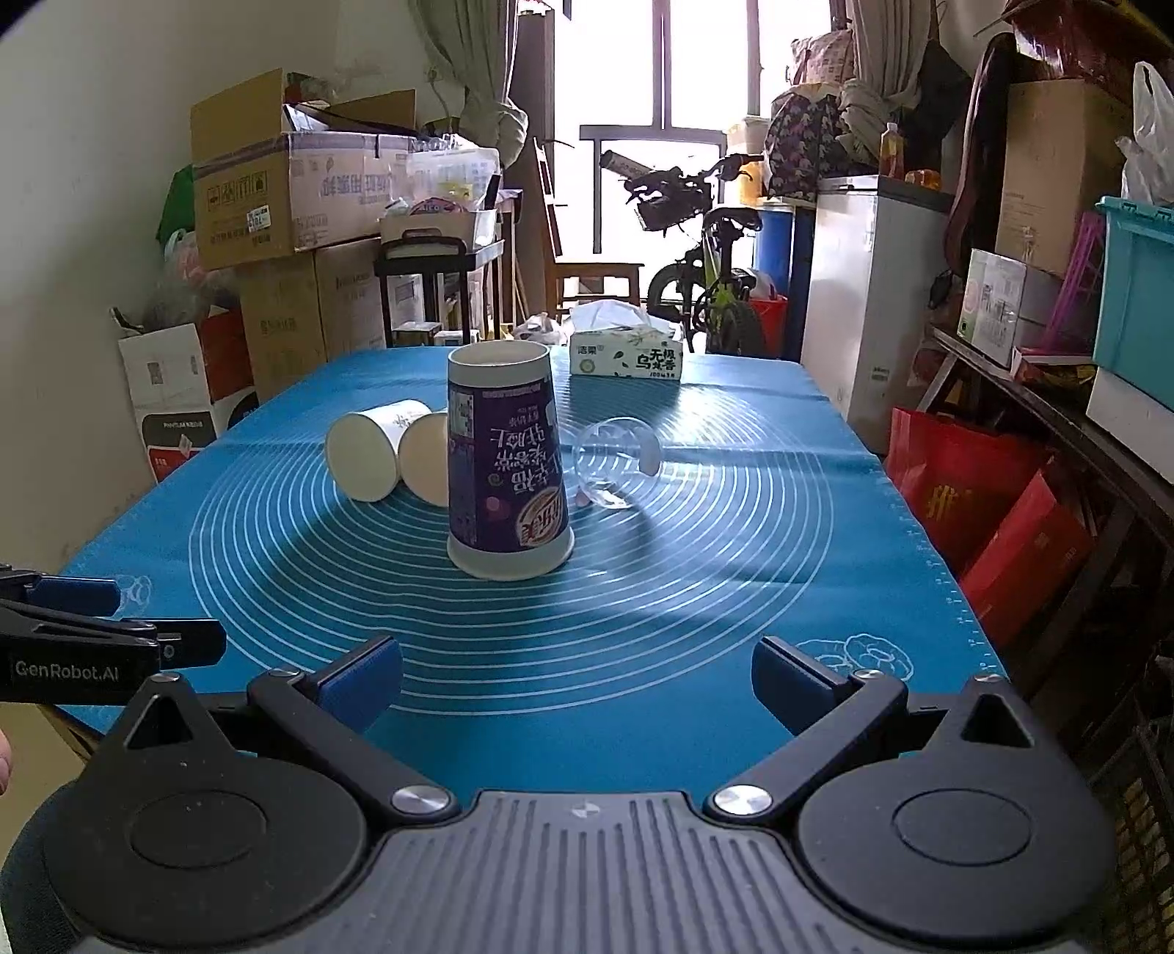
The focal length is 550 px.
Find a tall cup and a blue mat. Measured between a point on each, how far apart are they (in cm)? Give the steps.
Tall cup: at (508, 470), depth ≈ 28.6 cm
Blue mat: at (661, 602), depth ≈ 29.8 cm
Difference in the image plane ≈ 10.9 cm
Depth difference = 29.8 - 28.6 = 1.2 cm
Straight-line distance = √(difference in the image plane² + depth difference²) = √(10.9² + 1.2²) = 11.0 cm
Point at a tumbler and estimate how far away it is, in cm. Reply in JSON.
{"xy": [615, 463], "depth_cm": 43.4}
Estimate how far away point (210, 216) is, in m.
0.730
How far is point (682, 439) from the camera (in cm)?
47.9
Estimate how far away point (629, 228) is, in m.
2.864
